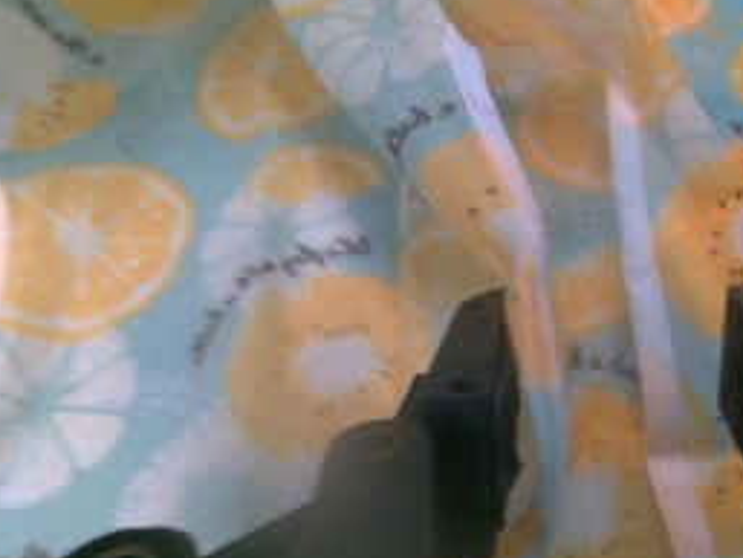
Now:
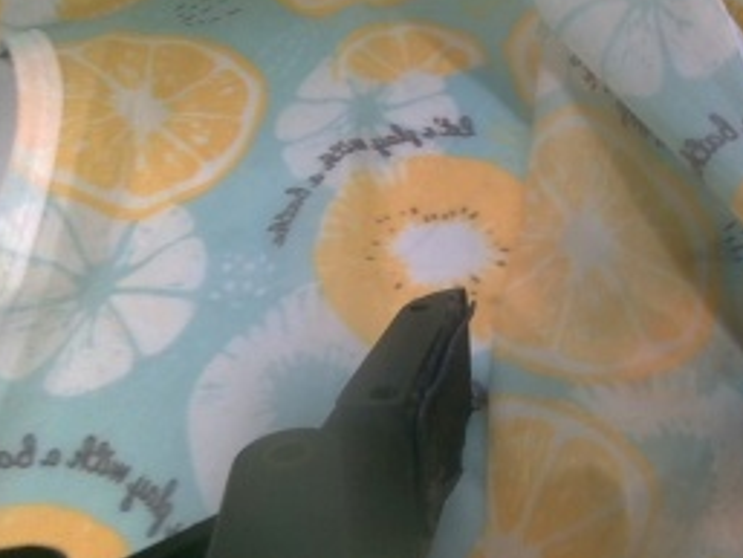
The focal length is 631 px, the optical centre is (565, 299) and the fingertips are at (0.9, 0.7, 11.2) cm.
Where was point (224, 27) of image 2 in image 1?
[158, 153]
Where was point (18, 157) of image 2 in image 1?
out of view
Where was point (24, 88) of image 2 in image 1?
out of view
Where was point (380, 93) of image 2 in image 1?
[288, 215]
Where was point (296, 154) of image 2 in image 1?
[214, 277]
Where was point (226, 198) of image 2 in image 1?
[154, 320]
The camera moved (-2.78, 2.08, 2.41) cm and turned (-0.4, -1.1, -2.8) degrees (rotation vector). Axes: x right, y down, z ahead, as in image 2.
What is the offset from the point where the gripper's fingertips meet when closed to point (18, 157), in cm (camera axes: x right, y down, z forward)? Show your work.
Match in image 1: out of view, so can't triangulate
Depth by eye ≈ 13.2 cm
Right of the camera ≈ -11.6 cm
Down from the camera ≈ -3.0 cm
Offset = (right, down, depth) − fingertips = (-11.6, -3.0, 13.2) − (0.9, 0.7, 11.2) = (-12.5, -3.7, 2.0) cm
Between the fingers? no
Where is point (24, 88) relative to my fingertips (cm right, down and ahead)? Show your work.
Match in image 1: out of view, so can't triangulate
Depth by eye ≈ 14.1 cm
Right of the camera = (x − centre x) × depth ÷ focal length = (24 − 565) × 14.1 ÷ 631 = -12.1 cm
Down from the camera = (y − centre y) × depth ÷ focal length = (88 − 299) × 14.1 ÷ 631 = -4.7 cm
Offset = (right, down, depth) − fingertips = (-12.1, -4.7, 14.1) − (0.9, 0.7, 11.2) = (-13.0, -5.4, 2.9) cm
Between the fingers? no
